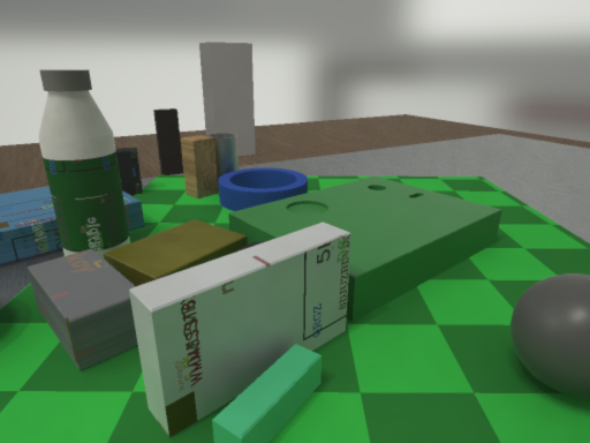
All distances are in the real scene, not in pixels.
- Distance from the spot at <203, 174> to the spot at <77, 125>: 19.4 cm
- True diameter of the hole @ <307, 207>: 3.6 cm
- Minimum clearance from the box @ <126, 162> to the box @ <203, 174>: 5.3 cm
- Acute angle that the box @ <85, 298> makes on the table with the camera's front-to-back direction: 44 degrees
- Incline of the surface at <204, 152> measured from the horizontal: 90 degrees
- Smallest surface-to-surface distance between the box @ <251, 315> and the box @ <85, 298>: 4.6 cm
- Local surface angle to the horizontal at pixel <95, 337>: 90 degrees
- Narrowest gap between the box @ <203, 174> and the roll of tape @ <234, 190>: 0.9 cm
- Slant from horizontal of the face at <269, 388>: 0 degrees
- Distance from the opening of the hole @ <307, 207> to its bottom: 0.3 cm
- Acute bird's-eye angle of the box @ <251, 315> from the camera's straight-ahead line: 48 degrees
